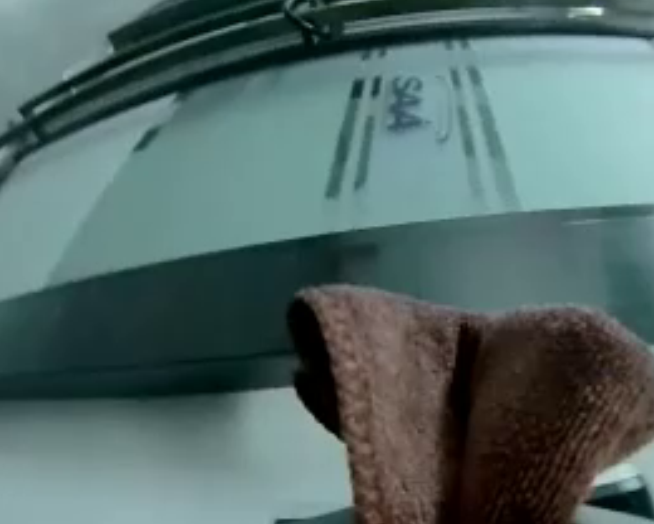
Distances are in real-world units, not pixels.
dist the spot at 260,44 to the spot at 245,411 = 0.944 m
dist the spot at 529,167 to the spot at 371,162 = 0.206 m
dist the spot at 539,230 to the spot at 494,159 = 0.245 m
